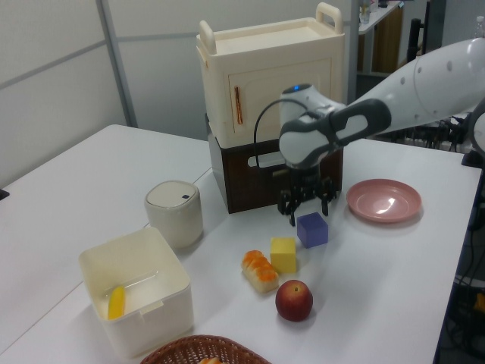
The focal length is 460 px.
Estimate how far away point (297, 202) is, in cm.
111.8
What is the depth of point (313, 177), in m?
1.079
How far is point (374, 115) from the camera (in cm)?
77.6
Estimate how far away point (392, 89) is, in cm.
76.5
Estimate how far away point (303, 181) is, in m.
1.080
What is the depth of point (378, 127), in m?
0.784
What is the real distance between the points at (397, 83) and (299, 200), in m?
0.429
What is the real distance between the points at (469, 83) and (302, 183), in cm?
47.5
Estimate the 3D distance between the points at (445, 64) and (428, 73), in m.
0.028
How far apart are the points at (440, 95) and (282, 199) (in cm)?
48.4
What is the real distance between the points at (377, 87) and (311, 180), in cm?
33.5
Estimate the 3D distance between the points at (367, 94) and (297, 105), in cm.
21.6
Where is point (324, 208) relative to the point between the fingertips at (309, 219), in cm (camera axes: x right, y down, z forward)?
3.7, -2.9, -0.6
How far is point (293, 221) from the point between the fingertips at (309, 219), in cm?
5.1
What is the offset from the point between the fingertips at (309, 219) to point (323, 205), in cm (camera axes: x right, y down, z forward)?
3.5, -3.7, -0.7
